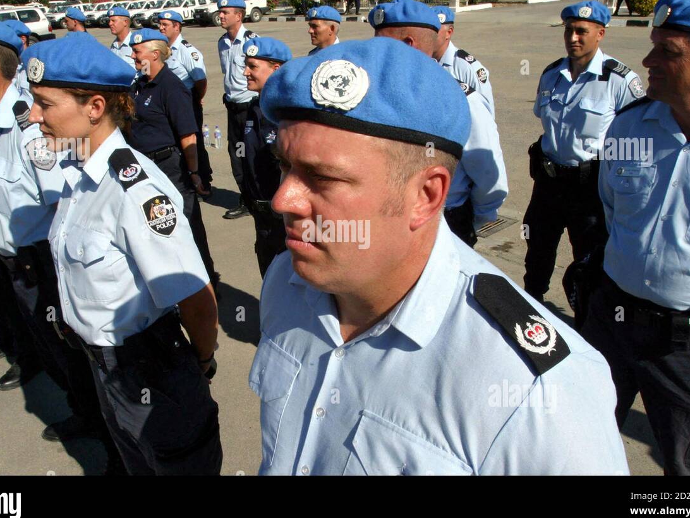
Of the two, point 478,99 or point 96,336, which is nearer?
point 96,336

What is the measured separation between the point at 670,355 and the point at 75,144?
2.64m

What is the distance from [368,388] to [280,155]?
1.83 ft

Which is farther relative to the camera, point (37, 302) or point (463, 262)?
point (37, 302)

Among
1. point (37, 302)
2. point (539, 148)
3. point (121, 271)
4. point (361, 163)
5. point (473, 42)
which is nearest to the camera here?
point (361, 163)

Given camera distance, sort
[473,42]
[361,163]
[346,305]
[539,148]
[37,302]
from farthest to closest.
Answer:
[473,42], [539,148], [37,302], [346,305], [361,163]

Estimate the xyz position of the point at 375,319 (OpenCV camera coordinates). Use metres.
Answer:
(0.07, 0.15, 1.31)

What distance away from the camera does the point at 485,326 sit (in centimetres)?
114

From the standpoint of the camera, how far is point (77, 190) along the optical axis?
233cm

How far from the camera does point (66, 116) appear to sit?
2.25 m

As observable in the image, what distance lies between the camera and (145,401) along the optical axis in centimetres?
226

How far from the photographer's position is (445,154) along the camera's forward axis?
1.21 metres

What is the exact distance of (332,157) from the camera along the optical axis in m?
1.11

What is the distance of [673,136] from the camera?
7.41 feet

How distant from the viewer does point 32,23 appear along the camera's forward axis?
23651 millimetres

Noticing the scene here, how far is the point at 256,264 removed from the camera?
5.31 meters

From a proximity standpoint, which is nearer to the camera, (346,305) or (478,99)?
(346,305)

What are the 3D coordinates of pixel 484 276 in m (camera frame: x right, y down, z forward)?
(0.32, 0.04, 1.24)

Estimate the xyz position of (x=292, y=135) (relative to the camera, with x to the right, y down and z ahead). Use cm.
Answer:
(-11, -27, 117)

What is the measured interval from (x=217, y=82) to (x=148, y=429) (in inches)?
498

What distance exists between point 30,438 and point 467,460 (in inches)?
132

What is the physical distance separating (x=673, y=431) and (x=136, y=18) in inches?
1175

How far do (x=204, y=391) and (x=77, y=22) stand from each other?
866 centimetres
